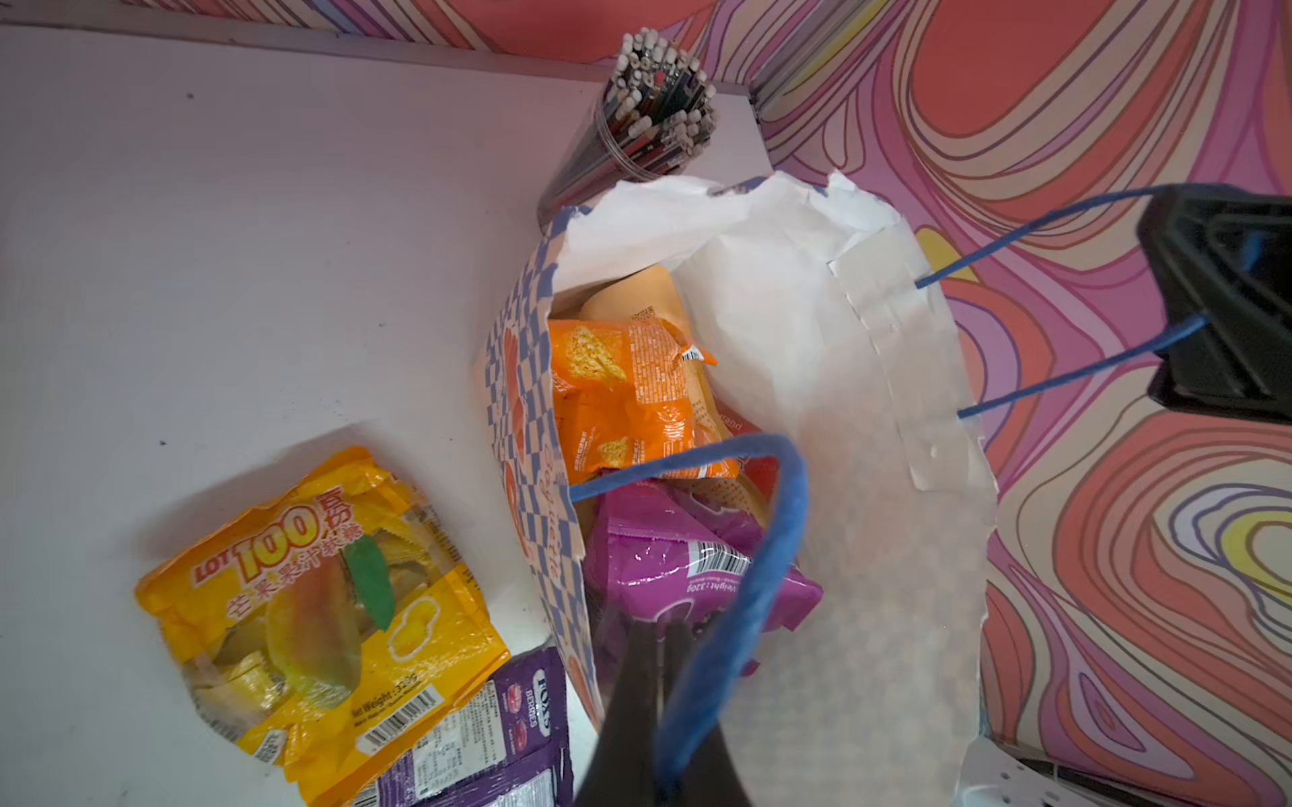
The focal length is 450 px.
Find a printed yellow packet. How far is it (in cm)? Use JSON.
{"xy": [329, 634], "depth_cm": 26.2}
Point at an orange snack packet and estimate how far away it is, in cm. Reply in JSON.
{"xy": [626, 415], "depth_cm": 26.3}
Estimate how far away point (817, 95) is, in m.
0.66
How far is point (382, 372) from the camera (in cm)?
35.7
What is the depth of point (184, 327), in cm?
30.1
